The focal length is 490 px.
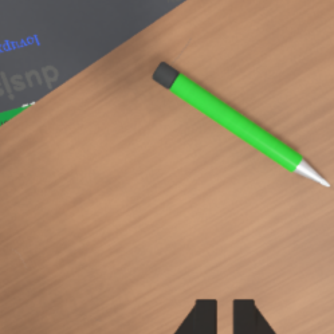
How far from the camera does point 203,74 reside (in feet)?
0.76

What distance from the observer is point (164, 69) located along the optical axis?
22.5cm

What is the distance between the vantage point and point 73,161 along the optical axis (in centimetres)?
25.1

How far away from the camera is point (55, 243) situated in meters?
0.26

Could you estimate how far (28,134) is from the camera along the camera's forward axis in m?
0.25
